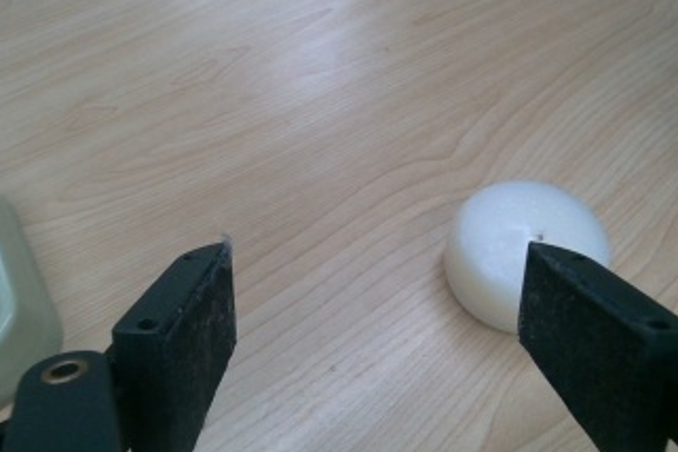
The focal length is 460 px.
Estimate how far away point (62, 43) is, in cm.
33.1
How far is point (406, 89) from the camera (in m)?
0.291
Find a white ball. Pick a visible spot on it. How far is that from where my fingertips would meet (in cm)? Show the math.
Where the fingertips would meet: at (368, 277), depth ≈ 11.4 cm
White ball: at (520, 212), depth ≈ 19.3 cm
Forward = object depth − fingertip depth = 19.3 − 11.4 = 7.9 cm
Right of the fingertips ≈ 7.1 cm
Down from the fingertips ≈ -2.2 cm
Distance = √(forward² + right² + down²) = √(7.9² + 7.1² + (-2.2)²) = 10.8 cm
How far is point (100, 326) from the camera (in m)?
0.213
